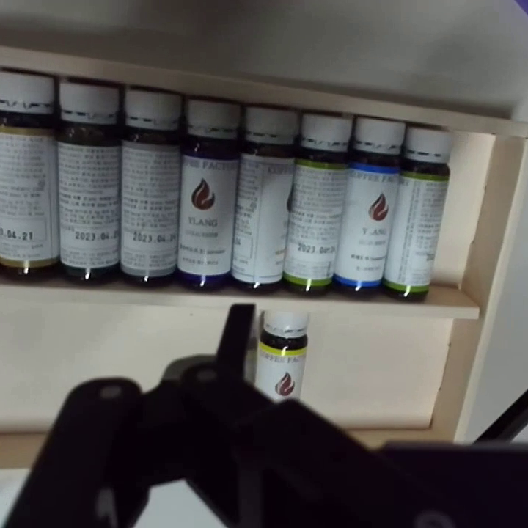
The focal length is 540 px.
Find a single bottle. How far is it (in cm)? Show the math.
Position in the image: (281, 369)
Endpoints: (257, 352), (305, 358)
Size in the image = √((305 - 257)² + (358 - 352)²) = 48 px
Real size ≈ 2.3 cm
Depth = focal length · real size / size in the image = 540 · 2.3 / 48 = 25.9 cm
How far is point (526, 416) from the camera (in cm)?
32.2
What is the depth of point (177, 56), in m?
0.224
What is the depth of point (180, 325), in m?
0.260
